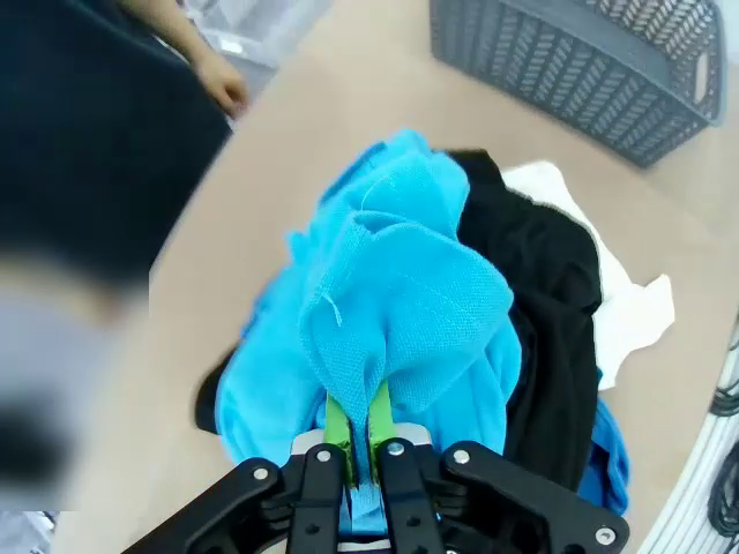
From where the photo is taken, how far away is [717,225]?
359mm

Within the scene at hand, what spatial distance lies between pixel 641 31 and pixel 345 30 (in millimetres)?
382

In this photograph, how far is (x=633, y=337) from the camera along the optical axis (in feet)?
1.131

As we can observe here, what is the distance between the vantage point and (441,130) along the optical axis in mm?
394

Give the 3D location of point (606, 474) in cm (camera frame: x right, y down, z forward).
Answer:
(19.9, 16.3, 27.9)

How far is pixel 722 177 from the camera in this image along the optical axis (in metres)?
0.367

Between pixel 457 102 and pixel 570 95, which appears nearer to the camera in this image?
pixel 570 95

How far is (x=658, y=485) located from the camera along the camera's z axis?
322mm

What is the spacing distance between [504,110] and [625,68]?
5.75 inches

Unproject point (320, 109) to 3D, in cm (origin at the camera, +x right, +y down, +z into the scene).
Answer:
(-4.9, -17.6, 40.7)

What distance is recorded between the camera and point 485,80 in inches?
15.43

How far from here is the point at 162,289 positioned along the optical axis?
390mm

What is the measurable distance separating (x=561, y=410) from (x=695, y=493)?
485 millimetres

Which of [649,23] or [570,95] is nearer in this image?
[570,95]

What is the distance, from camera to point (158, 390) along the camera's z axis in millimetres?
375

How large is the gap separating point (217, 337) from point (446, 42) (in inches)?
14.45

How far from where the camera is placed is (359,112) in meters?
0.403

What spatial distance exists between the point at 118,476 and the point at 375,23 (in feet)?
1.922

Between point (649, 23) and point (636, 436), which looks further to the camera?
point (649, 23)

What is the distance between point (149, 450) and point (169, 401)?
0.063 meters

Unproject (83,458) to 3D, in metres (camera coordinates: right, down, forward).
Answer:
(-0.324, 0.206, 0.367)
